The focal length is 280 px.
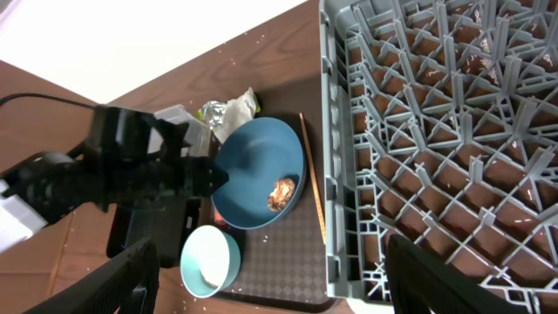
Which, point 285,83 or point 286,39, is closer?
point 285,83

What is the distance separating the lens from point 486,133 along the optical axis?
0.355 metres

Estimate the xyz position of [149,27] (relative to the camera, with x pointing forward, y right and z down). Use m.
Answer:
(0.719, -0.324, -0.328)

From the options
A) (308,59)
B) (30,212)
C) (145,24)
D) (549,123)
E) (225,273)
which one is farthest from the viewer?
(145,24)

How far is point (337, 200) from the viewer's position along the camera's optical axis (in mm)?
364

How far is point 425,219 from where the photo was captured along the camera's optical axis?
35.7cm

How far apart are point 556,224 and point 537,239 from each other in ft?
0.076

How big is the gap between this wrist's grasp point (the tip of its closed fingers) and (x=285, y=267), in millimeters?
392

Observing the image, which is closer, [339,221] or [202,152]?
[339,221]

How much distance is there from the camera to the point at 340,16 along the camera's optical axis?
49.1 centimetres

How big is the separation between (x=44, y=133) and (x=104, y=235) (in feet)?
1.399

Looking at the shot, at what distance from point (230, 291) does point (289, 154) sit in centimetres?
26.5

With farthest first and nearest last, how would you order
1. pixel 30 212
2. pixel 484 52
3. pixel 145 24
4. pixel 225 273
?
pixel 145 24
pixel 225 273
pixel 484 52
pixel 30 212

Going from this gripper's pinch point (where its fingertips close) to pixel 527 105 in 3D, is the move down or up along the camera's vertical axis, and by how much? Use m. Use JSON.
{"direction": "up", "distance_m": 0.084}

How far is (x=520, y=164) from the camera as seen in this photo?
32.5cm

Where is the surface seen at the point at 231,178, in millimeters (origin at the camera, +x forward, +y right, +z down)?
(566, -89, 46)

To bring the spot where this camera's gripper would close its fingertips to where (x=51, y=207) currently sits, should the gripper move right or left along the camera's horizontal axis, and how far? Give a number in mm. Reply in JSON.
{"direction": "left", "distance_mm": 240}

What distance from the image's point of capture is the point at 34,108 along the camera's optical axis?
906 millimetres

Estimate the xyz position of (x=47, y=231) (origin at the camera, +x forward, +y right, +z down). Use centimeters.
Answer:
(87.5, -71.5, 23.8)

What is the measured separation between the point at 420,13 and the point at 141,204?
1.686 feet

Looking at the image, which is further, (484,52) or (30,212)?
(484,52)

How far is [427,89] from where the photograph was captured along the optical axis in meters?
0.407

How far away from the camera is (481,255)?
0.321 metres

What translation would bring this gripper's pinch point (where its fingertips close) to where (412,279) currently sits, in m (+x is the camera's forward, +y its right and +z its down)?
(-0.018, 0.038, -0.001)

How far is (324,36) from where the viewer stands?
44.0 cm

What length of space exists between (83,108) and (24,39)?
288mm

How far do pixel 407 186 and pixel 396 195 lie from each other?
0.80 inches
